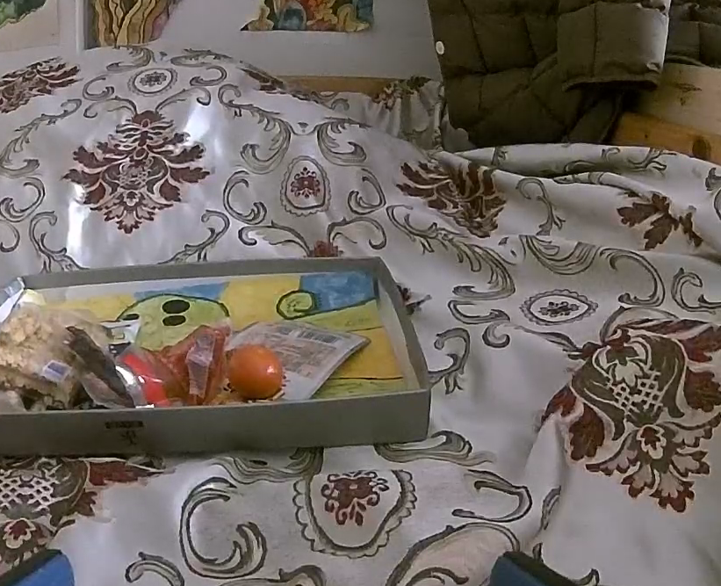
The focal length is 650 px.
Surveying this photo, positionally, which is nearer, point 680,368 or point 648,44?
point 680,368

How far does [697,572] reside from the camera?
27.5 centimetres

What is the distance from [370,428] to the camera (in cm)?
38.1

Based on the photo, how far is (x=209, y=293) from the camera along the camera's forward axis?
1.917ft

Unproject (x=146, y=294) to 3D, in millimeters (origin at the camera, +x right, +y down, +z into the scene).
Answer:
(-198, -1, 585)

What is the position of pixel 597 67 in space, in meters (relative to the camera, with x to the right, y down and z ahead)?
(0.257, -0.248, 0.642)

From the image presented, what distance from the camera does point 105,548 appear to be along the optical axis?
28.2 centimetres

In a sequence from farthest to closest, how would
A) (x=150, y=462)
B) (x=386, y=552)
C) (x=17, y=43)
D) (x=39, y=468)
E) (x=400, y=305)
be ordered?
(x=17, y=43) → (x=400, y=305) → (x=150, y=462) → (x=39, y=468) → (x=386, y=552)

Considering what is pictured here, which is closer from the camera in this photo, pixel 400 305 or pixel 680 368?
pixel 680 368

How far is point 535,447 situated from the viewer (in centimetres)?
33.6

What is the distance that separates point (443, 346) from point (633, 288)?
176 millimetres

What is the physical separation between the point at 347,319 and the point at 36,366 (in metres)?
0.26

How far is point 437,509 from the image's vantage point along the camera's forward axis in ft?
0.98

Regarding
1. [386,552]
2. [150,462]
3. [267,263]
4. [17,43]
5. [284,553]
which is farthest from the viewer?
[17,43]

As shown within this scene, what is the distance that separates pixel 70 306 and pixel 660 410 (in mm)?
501

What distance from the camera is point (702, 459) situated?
31.8 cm

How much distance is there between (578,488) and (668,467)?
0.190ft

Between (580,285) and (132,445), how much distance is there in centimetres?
39.2

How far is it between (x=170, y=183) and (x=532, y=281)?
39.0 cm

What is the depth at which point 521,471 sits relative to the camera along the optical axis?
1.125 ft

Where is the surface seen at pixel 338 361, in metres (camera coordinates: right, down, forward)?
(-0.016, 0.049, 0.467)

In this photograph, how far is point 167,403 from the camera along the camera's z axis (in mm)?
381
